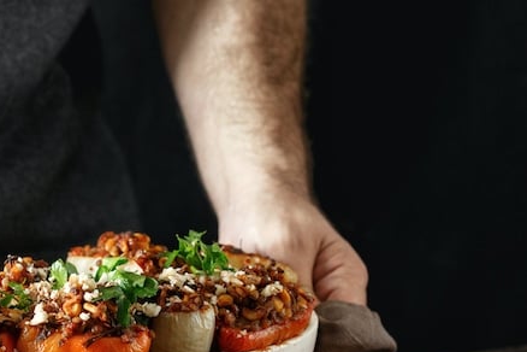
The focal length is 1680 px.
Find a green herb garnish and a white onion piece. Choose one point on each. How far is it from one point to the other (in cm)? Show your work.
Green herb garnish: at (199, 253), depth: about 104.1 cm
White onion piece: at (182, 336), depth: about 96.0 cm
Difference across the image: about 5.3 cm
Depth difference = 104.1 - 96.0 = 8.1 cm
Straight-line distance = sqrt(difference across the image^2 + depth difference^2) = sqrt(5.3^2 + 8.1^2) = 9.7 cm
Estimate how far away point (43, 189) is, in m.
1.34
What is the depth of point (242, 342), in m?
0.98
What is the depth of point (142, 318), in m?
0.96
